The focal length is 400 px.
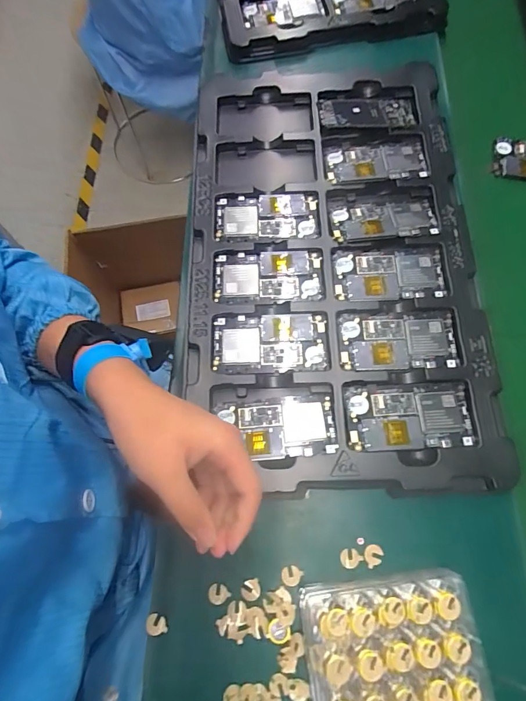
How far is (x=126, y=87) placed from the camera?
1.022 meters

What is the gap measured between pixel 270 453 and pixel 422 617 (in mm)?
187

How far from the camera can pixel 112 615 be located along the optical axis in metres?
0.448

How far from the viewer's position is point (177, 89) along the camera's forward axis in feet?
3.289

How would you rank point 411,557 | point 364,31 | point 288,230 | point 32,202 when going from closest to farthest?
1. point 411,557
2. point 288,230
3. point 364,31
4. point 32,202

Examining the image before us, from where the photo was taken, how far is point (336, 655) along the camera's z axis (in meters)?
0.325

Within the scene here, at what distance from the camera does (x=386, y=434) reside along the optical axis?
398 mm

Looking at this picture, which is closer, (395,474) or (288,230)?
(395,474)

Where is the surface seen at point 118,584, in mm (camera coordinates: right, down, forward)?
(-165, 269, 453)

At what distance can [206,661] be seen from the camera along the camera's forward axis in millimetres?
445

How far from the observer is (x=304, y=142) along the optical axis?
0.523 metres

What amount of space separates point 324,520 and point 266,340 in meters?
0.195

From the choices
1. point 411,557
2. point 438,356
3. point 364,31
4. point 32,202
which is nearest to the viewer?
point 411,557

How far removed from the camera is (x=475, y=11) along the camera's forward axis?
621 millimetres

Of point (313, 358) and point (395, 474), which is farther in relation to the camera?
point (313, 358)

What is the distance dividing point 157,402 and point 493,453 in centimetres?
32.2

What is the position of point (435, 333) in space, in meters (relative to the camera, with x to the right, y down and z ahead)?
(0.190, -0.018, 0.436)

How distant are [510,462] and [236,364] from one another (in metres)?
0.287

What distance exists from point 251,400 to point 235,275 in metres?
0.152

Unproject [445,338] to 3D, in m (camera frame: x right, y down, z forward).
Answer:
(0.200, -0.013, 0.434)

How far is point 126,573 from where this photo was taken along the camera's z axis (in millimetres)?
465

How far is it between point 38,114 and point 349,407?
1767 mm
